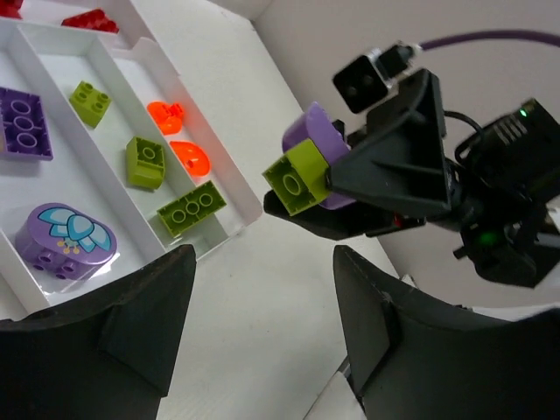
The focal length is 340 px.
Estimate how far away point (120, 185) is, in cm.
30.4
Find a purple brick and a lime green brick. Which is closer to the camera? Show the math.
Purple brick: pixel (24, 135), depth ~ 26.9 cm
Lime green brick: pixel (296, 177), depth ~ 19.7 cm
Compare the depths: 19.7 < 26.9
Closer to the camera: lime green brick
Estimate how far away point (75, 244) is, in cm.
25.0
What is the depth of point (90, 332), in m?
0.067
